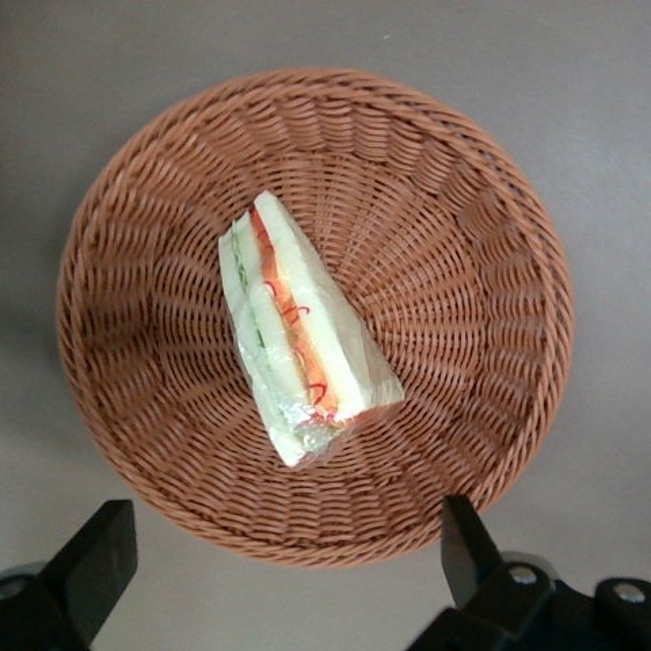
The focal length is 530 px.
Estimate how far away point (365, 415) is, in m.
0.25
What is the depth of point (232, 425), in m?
0.36
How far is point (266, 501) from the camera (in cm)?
35.5
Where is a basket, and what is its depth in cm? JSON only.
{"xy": [426, 224], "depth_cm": 31.9}
